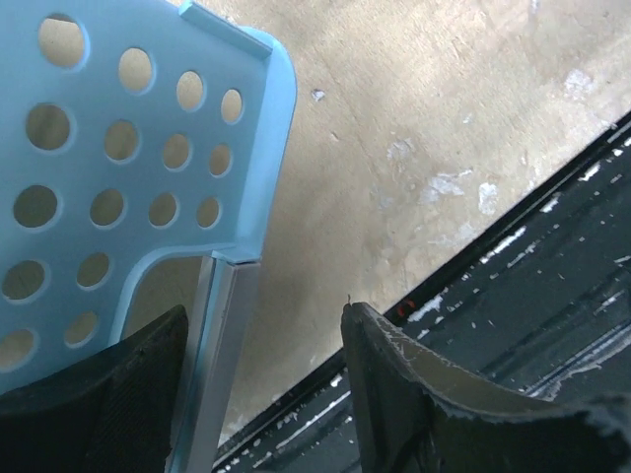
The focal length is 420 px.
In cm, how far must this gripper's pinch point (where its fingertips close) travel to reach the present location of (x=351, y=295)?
6.7

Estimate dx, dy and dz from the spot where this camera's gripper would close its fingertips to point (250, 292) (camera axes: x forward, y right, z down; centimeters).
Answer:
(-1.8, -0.5, -0.9)

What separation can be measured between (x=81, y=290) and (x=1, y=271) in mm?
18

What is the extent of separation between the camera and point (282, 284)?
8.29 inches

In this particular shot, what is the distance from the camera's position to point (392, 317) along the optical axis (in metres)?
0.204

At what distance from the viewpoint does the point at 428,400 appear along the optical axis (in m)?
0.072

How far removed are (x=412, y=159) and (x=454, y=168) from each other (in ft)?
0.061

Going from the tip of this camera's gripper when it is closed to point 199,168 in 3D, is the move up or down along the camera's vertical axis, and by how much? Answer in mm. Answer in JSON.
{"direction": "up", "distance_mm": 45}

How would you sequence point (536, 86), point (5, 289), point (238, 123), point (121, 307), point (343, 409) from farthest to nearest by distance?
point (343, 409) > point (536, 86) > point (238, 123) > point (121, 307) > point (5, 289)

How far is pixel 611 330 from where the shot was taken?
0.187 metres

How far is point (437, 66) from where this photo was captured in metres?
0.186

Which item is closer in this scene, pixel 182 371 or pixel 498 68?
pixel 182 371

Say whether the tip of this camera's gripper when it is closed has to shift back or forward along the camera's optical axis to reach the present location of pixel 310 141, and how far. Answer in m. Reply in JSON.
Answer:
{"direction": "forward", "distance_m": 0.051}

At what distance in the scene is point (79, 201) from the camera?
0.091m

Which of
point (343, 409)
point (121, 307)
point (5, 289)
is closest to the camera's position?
point (5, 289)

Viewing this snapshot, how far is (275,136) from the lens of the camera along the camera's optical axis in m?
0.130

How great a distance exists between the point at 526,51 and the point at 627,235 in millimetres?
88

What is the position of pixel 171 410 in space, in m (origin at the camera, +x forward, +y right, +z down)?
(0.119, -0.042, 0.050)

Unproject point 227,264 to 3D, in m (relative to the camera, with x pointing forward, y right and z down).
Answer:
(0.120, -0.025, 0.008)

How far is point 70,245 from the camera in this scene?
9.1cm

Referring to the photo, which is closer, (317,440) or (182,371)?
(182,371)

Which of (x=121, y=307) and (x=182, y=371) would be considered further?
(x=182, y=371)

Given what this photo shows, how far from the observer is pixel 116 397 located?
0.081 metres

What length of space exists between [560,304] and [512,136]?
7.7 centimetres

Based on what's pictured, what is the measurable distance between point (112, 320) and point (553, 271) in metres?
0.176

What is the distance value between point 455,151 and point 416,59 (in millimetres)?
43

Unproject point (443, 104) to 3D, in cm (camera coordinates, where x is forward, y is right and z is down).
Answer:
(18.8, 5.6, -5.8)
